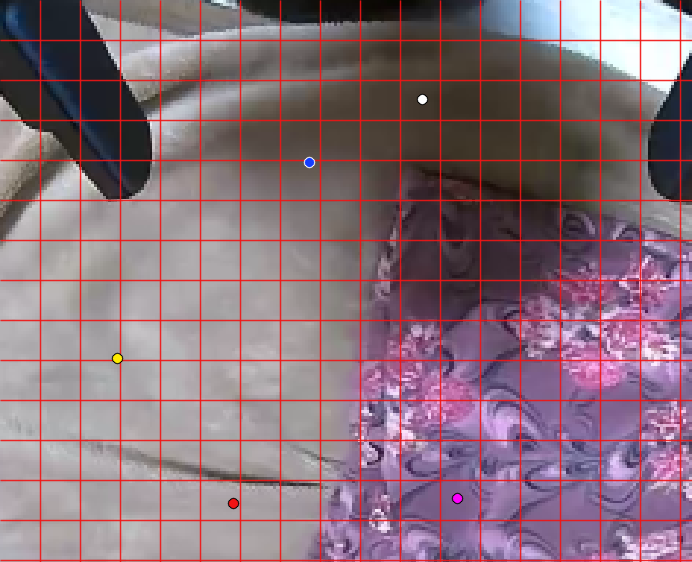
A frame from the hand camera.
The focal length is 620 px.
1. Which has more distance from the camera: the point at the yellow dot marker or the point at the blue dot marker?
the point at the yellow dot marker
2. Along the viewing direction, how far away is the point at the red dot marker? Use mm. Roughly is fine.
289 millimetres
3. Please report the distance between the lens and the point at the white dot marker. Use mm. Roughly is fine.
210 millimetres
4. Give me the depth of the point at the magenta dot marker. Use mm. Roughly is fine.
237 millimetres
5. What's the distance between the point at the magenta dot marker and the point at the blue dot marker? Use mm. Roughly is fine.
146 millimetres
